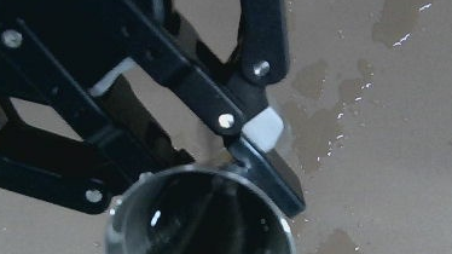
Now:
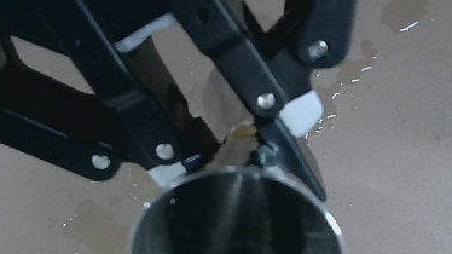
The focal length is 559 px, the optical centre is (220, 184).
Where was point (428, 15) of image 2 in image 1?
[418, 26]
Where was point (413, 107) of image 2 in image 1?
[420, 116]
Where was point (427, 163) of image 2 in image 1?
[444, 171]
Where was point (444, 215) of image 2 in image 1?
out of view
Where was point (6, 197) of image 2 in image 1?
out of view
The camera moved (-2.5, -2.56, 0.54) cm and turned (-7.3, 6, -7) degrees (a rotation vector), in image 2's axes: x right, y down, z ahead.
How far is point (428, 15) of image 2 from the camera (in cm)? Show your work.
Match in image 1: (418, 26)
Lens distortion: small
With the camera's turn undone = (418, 26) rotated by (7.3, -6, 7) degrees = (383, -25)
Disparity in x = 383 - 428 = -45 px
Pixels from centre = 383 - 220 = 163 px
Depth = (focal length * move right - pixels from centre * move ahead) / disparity = (559 * (-2.5) - 163 * 0.54) / (-45) = (-1397.5 - 88.02) / (-45) = -1485.52 / (-45) = 33.0 cm
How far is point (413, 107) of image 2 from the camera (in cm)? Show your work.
Match in image 1: (420, 116)
Lens distortion: small
With the camera's turn undone = (420, 116) rotated by (7.3, -6, 7) degrees = (371, 67)
Disparity in x = 371 - 413 = -42 px
Pixels from centre = 371 - 220 = 151 px
Depth = (focal length * move right - pixels from centre * move ahead) / disparity = (559 * (-2.5) - 151 * 0.54) / (-42) = (-1397.5 - 81.54) / (-42) = -1479.04 / (-42) = 35.2 cm
